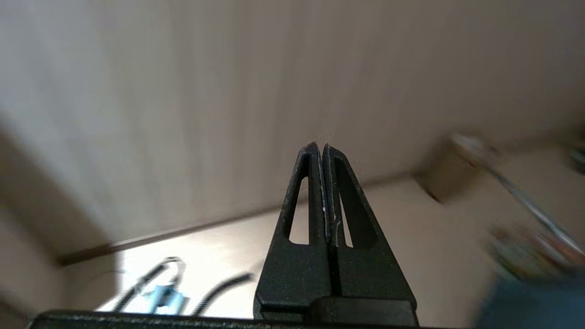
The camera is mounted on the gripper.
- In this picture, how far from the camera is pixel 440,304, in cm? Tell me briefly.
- The camera is separated from pixel 440,304 by 99.4 cm.
